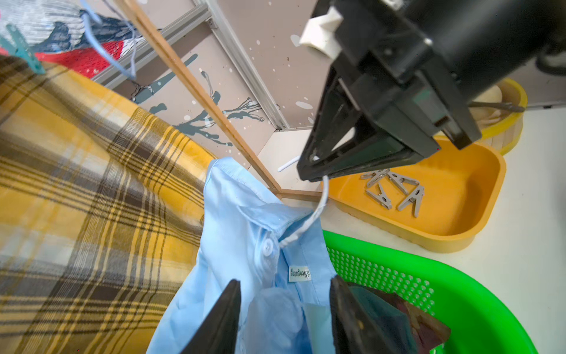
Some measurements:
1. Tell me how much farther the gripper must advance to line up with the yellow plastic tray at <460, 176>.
22.6 cm
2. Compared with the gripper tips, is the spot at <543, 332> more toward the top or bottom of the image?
bottom
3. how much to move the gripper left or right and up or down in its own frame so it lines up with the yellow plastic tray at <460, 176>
right by 29.4 cm, then down by 6.3 cm
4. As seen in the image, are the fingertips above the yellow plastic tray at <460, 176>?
no
